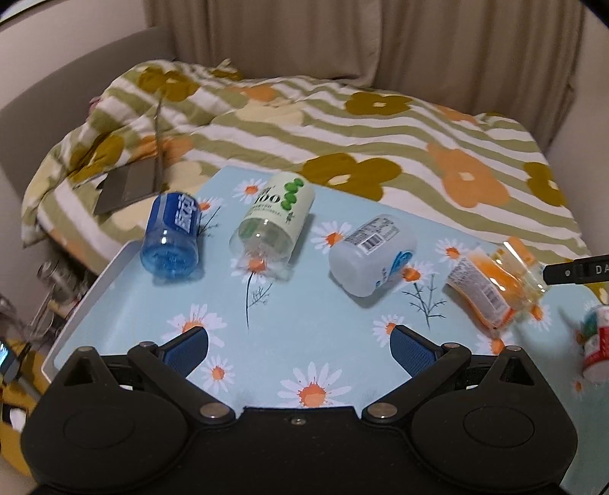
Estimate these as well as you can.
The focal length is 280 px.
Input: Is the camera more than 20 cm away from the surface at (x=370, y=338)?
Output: yes
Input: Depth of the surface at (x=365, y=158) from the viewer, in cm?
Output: 70.7 cm
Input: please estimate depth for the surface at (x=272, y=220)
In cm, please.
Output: 26.6 cm
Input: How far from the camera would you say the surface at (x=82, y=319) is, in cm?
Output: 23.4 cm
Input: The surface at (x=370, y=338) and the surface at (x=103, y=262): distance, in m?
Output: 0.722 m
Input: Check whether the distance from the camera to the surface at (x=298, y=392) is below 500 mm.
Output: yes
